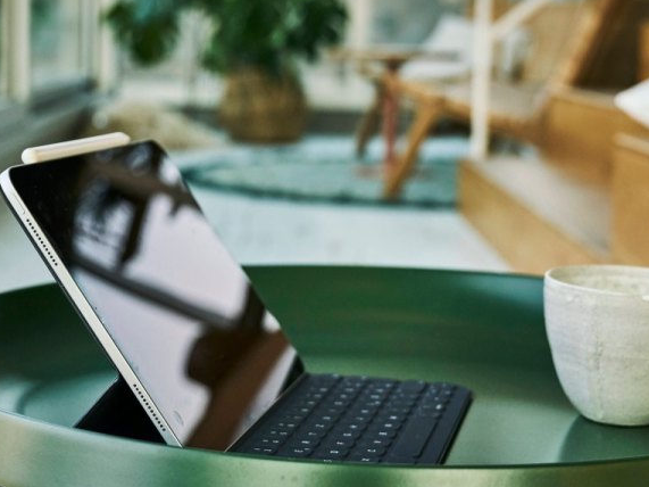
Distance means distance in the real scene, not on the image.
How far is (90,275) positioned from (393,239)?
2951mm

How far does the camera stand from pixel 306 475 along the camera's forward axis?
1.89 feet

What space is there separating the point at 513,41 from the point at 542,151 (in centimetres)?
188

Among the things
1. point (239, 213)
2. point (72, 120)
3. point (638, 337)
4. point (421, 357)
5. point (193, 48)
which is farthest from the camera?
point (193, 48)

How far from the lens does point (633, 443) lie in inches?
29.9

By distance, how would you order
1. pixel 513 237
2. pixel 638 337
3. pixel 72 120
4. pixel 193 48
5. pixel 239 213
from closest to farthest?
1. pixel 638 337
2. pixel 513 237
3. pixel 239 213
4. pixel 72 120
5. pixel 193 48

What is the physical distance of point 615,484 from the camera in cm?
59

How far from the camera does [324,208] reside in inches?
166

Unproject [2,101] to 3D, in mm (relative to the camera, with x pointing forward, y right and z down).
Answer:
(4830, -1183, -520)

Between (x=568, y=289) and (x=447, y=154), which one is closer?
(x=568, y=289)

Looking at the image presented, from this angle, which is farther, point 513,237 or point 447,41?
point 447,41

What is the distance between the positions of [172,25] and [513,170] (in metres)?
2.94

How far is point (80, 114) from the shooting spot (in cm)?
615

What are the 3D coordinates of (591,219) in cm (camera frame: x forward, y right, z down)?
(281, 56, -5)

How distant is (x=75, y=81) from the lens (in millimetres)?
6359

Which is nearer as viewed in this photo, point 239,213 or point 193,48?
point 239,213

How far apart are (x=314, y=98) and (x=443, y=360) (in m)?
6.53

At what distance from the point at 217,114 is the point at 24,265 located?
3541 millimetres

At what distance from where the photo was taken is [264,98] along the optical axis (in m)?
6.26

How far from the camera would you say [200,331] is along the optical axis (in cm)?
81

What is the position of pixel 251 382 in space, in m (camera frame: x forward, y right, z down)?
(0.80, -0.04, 0.08)

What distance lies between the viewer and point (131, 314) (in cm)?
74

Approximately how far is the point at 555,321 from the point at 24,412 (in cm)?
32
